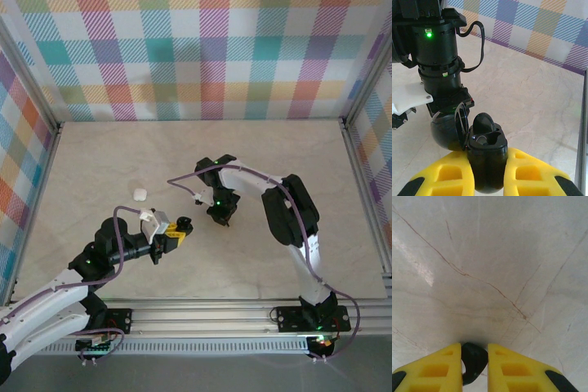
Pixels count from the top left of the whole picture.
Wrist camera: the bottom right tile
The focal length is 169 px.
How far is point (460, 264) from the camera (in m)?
0.068
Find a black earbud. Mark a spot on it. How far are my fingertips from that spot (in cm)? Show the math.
Where the fingertips would meet: at (474, 353), depth ≈ 9.3 cm
Black earbud: at (474, 363), depth ≈ 8.7 cm
Ahead = object depth − fingertip depth = 8.7 − 9.3 = -0.6 cm
Right of the fingertips ≈ 0.0 cm
Down from the fingertips ≈ 0.3 cm
Total distance = √(ahead² + right² + down²) = √((-0.6)² + 0.0² + 0.3²) = 0.7 cm
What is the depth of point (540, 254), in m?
0.064
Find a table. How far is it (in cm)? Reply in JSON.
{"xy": [478, 250], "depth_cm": 6.4}
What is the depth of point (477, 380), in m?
0.115
